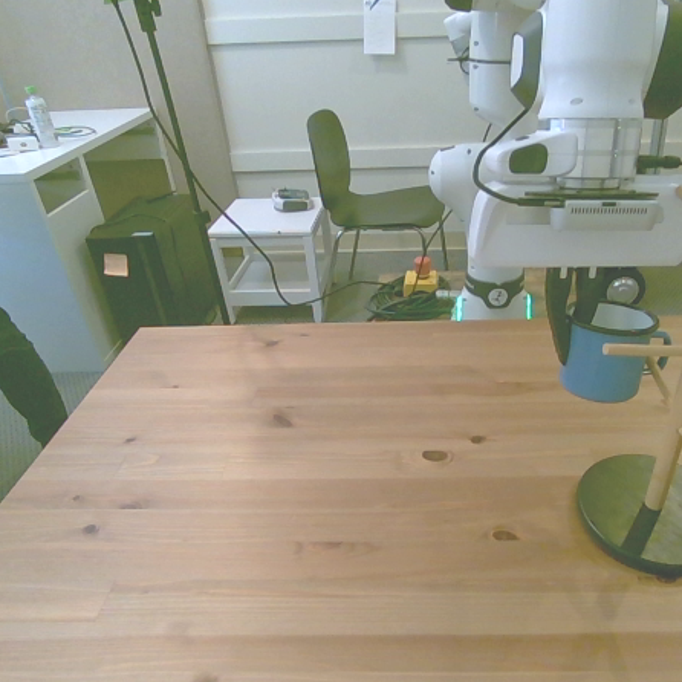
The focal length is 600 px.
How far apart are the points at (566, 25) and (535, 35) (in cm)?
5.6
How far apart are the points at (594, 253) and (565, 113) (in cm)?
12.4
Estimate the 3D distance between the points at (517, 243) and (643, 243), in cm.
11.4
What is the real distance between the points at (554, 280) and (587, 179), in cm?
9.5
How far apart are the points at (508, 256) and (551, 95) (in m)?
0.136
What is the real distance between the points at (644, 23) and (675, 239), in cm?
18.0
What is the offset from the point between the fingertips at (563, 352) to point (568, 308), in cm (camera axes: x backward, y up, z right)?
2.9, 4.2, -0.3
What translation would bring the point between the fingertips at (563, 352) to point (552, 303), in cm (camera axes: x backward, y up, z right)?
2.6, 4.6, -1.7
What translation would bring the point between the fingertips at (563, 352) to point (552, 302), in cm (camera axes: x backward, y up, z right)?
2.7, 4.8, -1.7
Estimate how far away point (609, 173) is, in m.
0.497
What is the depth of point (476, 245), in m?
0.538
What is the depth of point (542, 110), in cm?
51.0
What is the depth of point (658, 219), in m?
0.537
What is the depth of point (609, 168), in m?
0.495
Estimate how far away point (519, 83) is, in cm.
54.8
